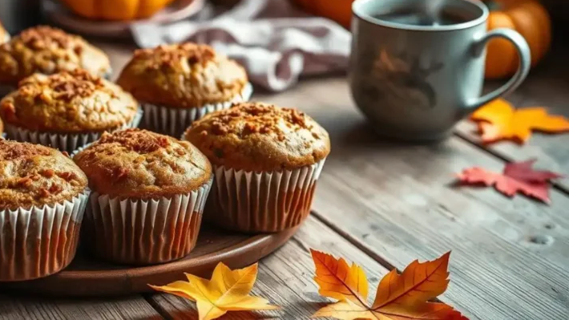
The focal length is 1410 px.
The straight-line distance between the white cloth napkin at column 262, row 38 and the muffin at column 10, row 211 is 37cm.
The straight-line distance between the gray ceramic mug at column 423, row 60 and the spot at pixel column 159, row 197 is 22cm.
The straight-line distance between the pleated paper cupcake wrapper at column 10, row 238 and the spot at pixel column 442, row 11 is 34cm.
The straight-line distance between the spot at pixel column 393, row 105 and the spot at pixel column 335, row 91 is 11cm.
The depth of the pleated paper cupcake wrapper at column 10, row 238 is 70cm.
